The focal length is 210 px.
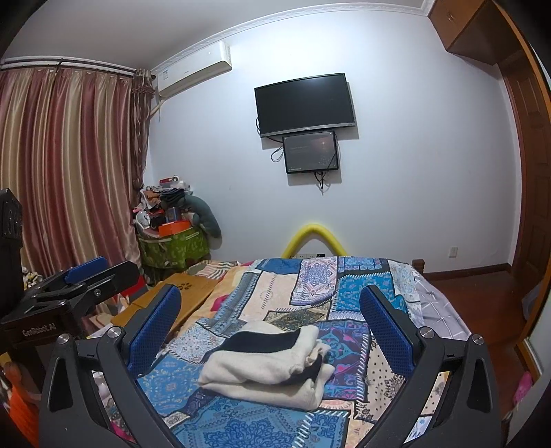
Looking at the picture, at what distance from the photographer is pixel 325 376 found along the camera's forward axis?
32.7 centimetres

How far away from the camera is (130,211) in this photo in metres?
1.782

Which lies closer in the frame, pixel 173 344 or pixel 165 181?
pixel 173 344

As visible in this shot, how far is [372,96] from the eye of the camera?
1256 mm

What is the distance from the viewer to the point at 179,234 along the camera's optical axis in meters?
1.664

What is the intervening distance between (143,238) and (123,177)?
654mm

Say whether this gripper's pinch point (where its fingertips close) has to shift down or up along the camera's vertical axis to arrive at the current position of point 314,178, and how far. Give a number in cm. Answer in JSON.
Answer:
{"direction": "up", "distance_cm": 42.4}

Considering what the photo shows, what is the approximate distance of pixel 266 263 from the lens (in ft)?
3.475

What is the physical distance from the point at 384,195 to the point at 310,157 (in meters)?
0.636

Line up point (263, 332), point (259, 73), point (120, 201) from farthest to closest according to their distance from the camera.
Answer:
1. point (120, 201)
2. point (259, 73)
3. point (263, 332)

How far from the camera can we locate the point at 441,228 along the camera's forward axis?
4.364ft

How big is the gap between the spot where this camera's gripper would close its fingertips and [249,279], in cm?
81.5

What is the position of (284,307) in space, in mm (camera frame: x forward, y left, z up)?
(753, -56, -290)

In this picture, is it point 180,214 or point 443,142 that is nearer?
point 443,142

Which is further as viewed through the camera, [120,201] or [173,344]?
[120,201]

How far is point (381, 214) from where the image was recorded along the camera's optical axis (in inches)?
58.51

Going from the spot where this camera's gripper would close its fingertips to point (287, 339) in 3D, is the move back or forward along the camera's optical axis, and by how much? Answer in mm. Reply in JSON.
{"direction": "forward", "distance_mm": 260}

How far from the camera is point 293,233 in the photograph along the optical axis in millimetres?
1760

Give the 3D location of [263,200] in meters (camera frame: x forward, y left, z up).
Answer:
(1.776, 0.047, 0.236)

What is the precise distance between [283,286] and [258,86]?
5.243 feet

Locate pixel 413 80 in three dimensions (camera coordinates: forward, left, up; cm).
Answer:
(108.2, -114.7, 118.0)

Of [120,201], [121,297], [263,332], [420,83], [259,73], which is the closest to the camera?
[263,332]

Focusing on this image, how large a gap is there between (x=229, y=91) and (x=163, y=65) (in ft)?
3.384

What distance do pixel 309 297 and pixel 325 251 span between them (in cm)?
100.2

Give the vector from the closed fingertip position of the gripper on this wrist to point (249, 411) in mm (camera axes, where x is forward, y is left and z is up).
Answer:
(127, 33, -269)

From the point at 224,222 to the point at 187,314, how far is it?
1.245m

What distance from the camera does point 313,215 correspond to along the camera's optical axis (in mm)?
1669
